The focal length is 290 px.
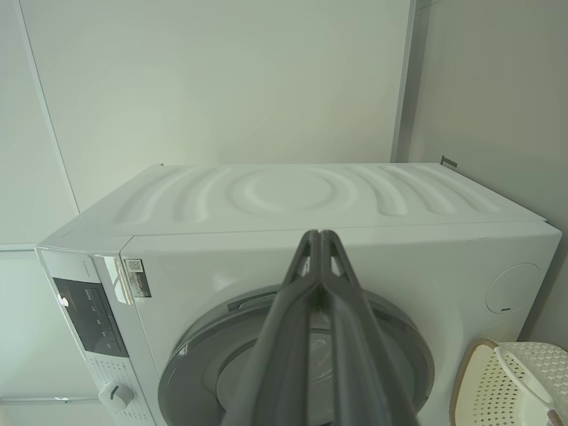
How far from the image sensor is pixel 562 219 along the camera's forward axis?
1.418 ft

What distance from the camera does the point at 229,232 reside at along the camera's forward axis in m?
0.456

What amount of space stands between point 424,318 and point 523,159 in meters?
0.376

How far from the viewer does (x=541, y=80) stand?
48.9 cm

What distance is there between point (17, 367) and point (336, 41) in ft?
5.908

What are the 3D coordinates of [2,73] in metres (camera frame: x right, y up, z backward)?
(-0.837, 0.416, -0.909)

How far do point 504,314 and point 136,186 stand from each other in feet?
2.552

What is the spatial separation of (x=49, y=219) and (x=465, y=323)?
4.245 ft

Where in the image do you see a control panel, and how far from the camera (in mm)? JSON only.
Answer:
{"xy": [92, 316], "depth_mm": 465}

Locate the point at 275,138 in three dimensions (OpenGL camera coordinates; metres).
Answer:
(-0.027, 0.250, -0.998)

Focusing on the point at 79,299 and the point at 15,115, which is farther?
the point at 15,115

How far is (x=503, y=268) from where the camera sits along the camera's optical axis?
16.74 inches

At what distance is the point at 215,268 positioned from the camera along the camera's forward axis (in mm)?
416

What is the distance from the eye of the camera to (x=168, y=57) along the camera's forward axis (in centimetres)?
91.3

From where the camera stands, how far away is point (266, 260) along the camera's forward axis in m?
0.411

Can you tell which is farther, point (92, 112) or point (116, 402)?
point (92, 112)

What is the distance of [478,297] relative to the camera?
0.440 metres

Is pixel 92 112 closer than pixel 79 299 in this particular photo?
No
